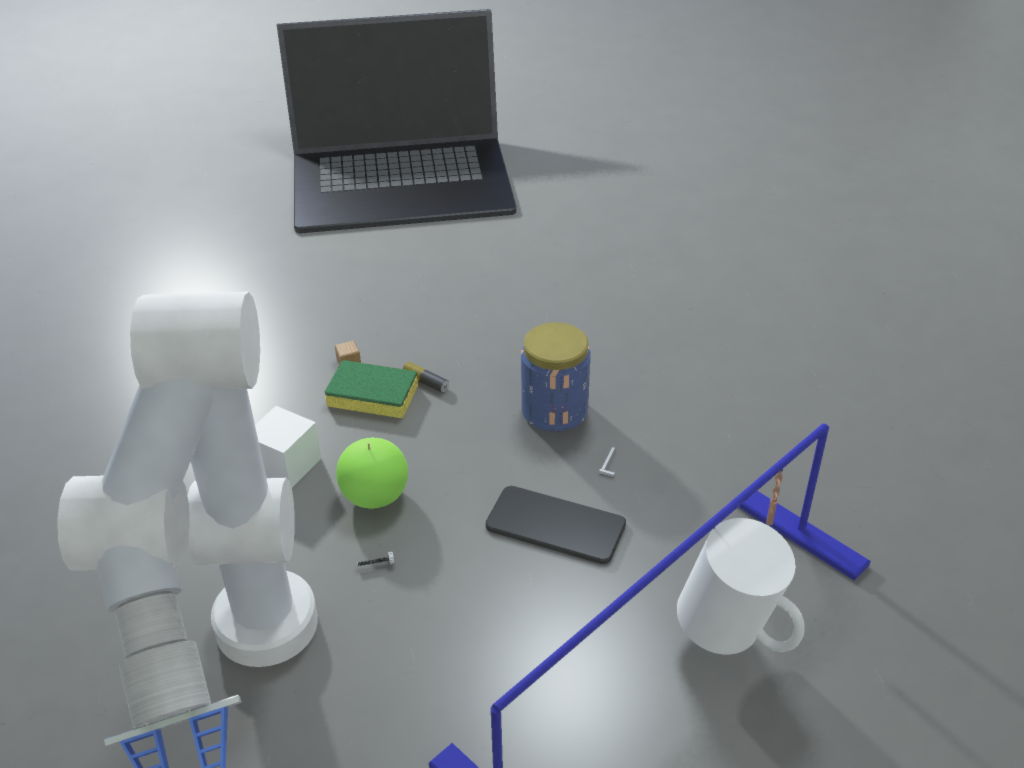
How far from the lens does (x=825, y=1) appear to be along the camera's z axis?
2437mm

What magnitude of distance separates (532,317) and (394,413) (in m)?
0.274

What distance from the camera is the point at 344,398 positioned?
144.9cm

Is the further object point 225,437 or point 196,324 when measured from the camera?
point 225,437

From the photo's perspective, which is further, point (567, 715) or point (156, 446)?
point (567, 715)

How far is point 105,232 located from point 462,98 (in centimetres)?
62.4

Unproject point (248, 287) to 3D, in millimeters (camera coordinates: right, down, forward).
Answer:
(-386, -141, 1668)

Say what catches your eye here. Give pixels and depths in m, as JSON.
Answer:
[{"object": "mug", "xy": [739, 589], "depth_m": 1.047}, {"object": "block", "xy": [287, 444], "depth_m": 1.327}]

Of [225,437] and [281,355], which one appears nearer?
[225,437]

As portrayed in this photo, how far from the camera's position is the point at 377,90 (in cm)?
191.0

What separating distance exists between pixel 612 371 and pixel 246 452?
628 millimetres

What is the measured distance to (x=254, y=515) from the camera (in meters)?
1.057

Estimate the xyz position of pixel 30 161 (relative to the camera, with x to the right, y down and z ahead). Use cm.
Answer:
(-82.6, -38.2, 195.5)

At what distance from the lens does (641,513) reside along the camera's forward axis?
131.9 centimetres

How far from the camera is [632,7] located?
2.424 meters

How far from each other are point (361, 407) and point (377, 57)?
28.27 inches

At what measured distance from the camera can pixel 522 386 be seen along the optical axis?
141.2cm

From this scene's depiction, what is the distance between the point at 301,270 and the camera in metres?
1.699
